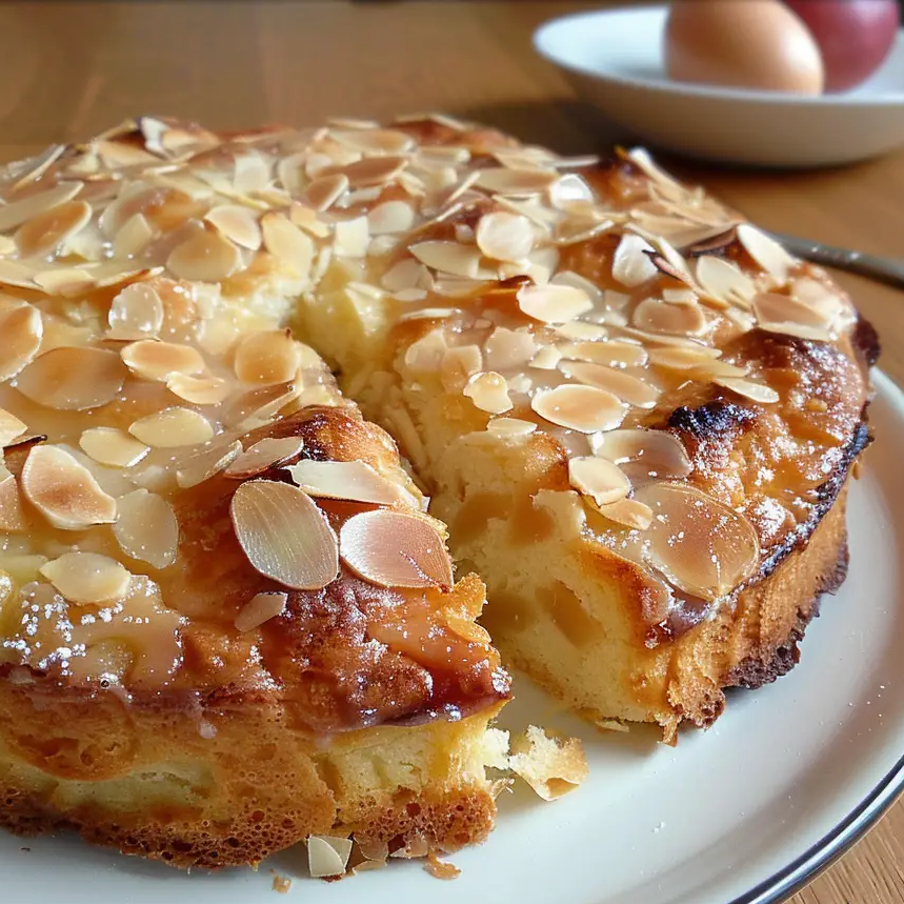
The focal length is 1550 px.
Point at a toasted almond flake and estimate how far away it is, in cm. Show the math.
Position in the image: (699, 540)
Opposite edges: (642, 487), (741, 582)
Apparent span = sqrt((741 - 642)**2 + (582 - 487)**2) = 137 px
Actual span ~ 2.4 cm
Depth = focal length * actual span / apparent span = 1550 * 2.4 / 137 = 27.2 cm
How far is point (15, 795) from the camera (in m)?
0.252
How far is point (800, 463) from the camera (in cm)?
29.6
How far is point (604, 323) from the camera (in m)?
0.323
